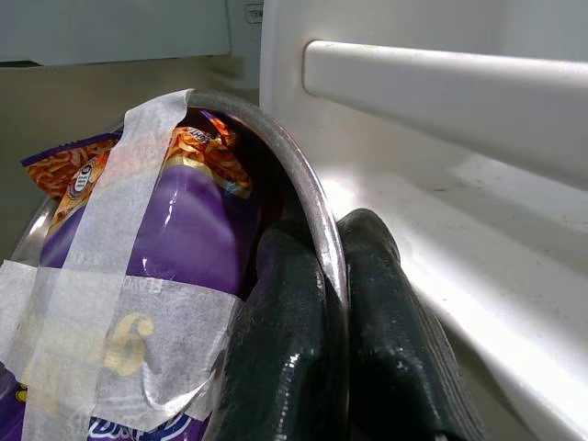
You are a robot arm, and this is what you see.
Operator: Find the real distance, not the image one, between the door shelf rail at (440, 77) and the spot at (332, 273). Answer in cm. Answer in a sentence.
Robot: The Euclidean distance from the door shelf rail at (440, 77) to the spot at (332, 273) measures 6.3 cm.
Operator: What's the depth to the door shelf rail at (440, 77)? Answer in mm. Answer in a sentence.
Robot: The door shelf rail at (440, 77) lies at roughly 99 mm from the camera.
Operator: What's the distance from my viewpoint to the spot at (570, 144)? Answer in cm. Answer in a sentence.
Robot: In this image, the depth of the spot at (570, 144) is roughly 7.2 cm.
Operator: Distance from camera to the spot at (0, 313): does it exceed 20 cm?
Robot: Nope
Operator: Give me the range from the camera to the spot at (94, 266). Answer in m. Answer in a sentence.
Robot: In camera coordinates, the spot at (94, 266) has a depth of 0.103 m.
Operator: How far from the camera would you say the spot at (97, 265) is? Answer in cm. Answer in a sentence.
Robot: The camera is separated from the spot at (97, 265) by 10.3 cm.
